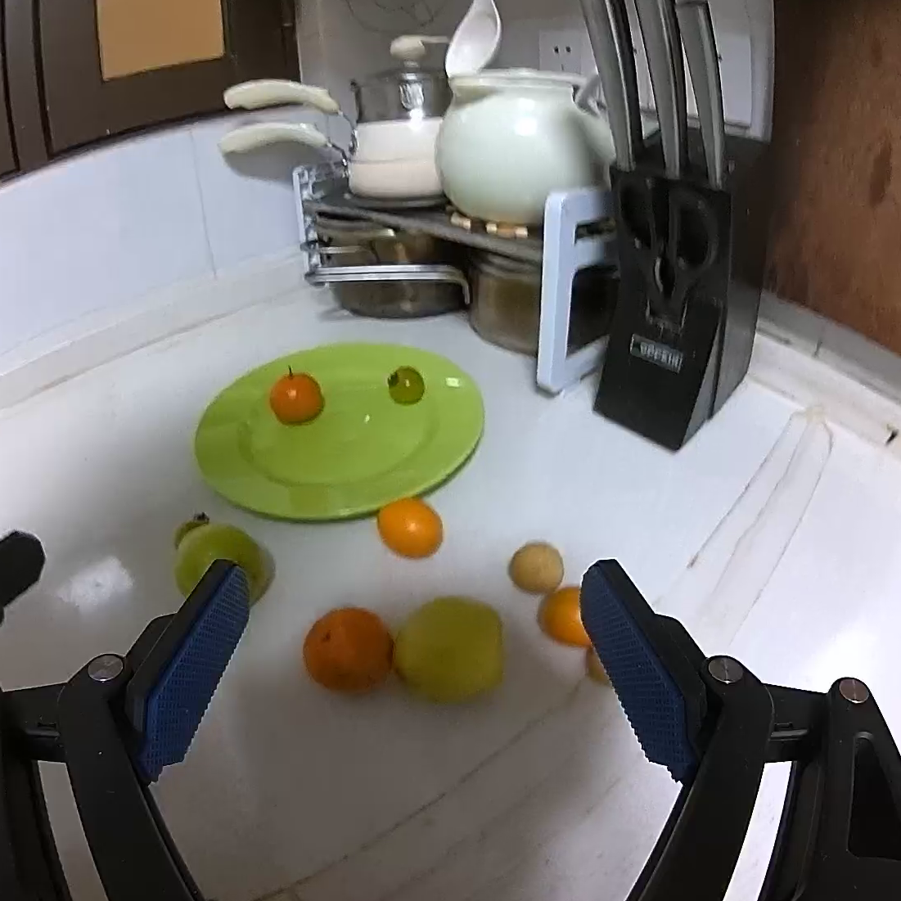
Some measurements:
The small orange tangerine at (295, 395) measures 4.2 centimetres across.
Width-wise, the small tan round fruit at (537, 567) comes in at 3.0 centimetres.
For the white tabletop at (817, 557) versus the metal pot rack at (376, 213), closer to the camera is the white tabletop.
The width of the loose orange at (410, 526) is 3.7 centimetres.
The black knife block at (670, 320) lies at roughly 31.7 centimetres from the camera.
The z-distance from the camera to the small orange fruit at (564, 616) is 22.3 centimetres.
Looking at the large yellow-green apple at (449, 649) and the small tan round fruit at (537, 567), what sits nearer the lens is the large yellow-green apple.
